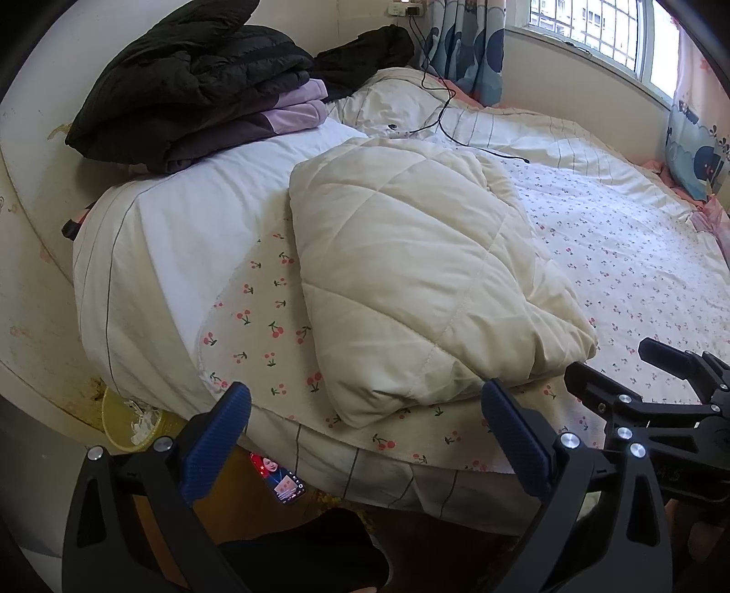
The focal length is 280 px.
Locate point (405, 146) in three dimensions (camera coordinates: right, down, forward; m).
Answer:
(0.042, -0.172, 0.265)

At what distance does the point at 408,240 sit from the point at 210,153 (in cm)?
34.7

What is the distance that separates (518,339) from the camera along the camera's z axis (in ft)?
0.498

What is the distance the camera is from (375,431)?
8.21 inches

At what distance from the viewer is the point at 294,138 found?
40.5 centimetres

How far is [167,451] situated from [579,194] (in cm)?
80.0

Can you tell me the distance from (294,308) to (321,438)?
127 millimetres

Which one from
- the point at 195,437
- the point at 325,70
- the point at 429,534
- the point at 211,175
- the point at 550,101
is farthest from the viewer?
the point at 550,101

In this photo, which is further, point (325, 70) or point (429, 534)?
point (325, 70)

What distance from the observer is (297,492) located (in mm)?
522

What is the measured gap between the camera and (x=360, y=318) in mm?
155

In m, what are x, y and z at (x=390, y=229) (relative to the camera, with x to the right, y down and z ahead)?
(0.016, -0.050, 0.178)

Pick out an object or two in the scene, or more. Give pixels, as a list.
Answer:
- cream wall [361,18]
- barred window [589,28]
- bed [639,256]

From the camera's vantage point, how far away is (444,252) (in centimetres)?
17.1

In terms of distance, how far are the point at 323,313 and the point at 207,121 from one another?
331 mm

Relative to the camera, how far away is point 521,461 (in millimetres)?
70

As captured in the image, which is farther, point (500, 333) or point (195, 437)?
point (500, 333)

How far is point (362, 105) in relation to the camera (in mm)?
639
